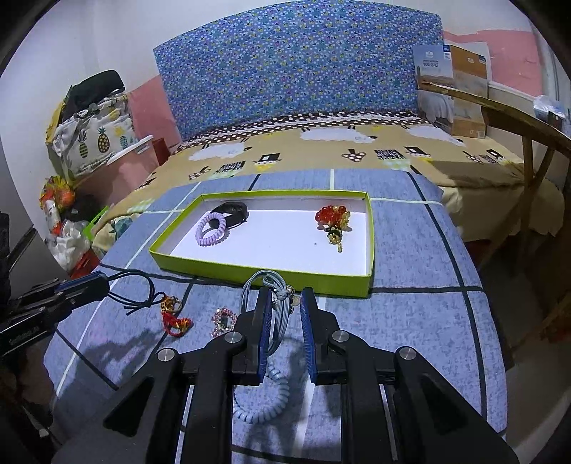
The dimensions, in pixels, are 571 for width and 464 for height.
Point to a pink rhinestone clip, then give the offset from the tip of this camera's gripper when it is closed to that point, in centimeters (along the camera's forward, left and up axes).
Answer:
(223, 319), offset (6.8, 5.9, -4.1)

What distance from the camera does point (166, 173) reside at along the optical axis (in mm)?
855

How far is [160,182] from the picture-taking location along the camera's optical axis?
0.770 m

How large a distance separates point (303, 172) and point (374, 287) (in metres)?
0.292

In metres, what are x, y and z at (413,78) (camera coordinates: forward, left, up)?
(0.928, -0.822, 1.023)

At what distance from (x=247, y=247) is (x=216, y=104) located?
135.7cm

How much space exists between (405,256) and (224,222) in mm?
238

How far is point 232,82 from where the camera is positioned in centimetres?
110.5

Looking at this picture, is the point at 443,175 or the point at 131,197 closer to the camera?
the point at 443,175

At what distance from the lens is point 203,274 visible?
0.244 metres

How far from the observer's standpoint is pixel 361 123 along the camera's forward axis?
1.009m

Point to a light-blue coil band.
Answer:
(261, 403)

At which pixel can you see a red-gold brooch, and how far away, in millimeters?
(332, 220), 272 millimeters

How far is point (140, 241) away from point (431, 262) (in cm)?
45.6

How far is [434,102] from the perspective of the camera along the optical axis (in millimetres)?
829

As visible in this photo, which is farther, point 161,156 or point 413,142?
point 161,156

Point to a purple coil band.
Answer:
[211, 234]

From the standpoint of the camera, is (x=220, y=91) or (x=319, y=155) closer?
(x=319, y=155)

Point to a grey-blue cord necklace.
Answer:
(266,282)

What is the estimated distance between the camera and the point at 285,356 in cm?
16.8

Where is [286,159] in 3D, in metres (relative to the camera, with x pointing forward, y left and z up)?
(0.707, -0.008, 0.270)

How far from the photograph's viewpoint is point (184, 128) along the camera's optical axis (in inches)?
51.98

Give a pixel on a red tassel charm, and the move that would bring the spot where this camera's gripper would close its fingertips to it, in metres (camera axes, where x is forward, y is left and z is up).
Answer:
[173,318], offset (0.075, 0.119, -0.048)
